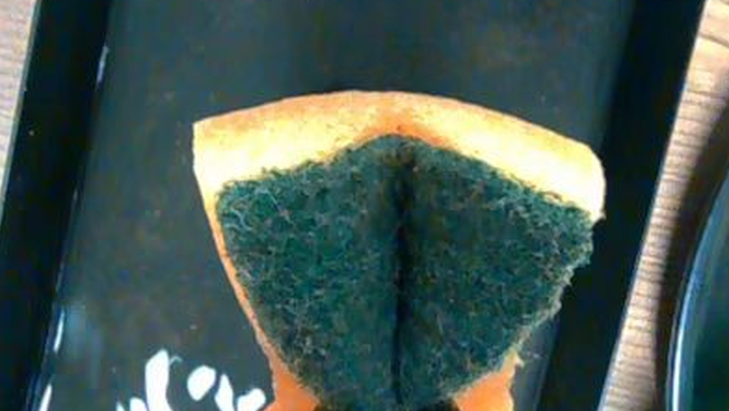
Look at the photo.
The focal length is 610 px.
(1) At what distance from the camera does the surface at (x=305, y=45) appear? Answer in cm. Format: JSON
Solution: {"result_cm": 20.6}
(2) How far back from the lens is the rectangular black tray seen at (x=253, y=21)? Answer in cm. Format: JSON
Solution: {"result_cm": 20.4}
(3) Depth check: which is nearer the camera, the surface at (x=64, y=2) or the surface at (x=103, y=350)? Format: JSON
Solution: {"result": "surface at (x=64, y=2)"}
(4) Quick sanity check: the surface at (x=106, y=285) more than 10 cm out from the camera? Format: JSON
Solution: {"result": true}
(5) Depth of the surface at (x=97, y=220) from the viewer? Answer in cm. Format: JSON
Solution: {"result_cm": 20.8}
